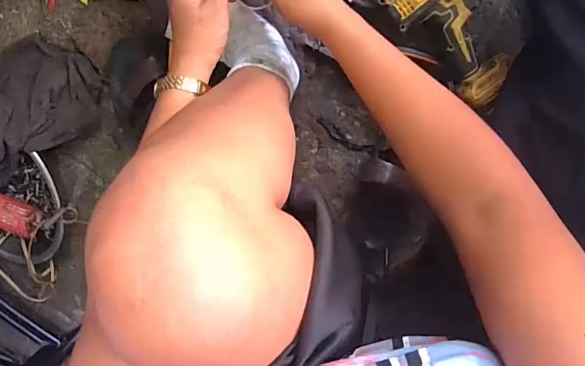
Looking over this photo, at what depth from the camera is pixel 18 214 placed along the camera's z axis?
0.67m

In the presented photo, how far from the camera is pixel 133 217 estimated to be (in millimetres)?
209

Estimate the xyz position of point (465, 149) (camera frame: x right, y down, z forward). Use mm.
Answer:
(133, -22, 344)

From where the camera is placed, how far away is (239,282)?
0.700 feet

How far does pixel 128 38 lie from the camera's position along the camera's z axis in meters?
0.61

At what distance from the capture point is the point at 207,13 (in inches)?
16.24

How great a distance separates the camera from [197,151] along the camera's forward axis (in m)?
0.25

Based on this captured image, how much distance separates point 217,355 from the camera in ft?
0.70

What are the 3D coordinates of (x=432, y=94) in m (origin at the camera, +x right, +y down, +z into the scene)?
(0.116, -0.070, 0.370)

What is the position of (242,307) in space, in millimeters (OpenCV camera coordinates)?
(-22, 58, 213)

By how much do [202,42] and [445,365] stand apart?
34.2 cm

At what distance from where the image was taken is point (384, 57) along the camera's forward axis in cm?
38.5

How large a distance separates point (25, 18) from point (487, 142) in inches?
27.12

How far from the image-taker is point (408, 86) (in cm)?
37.8
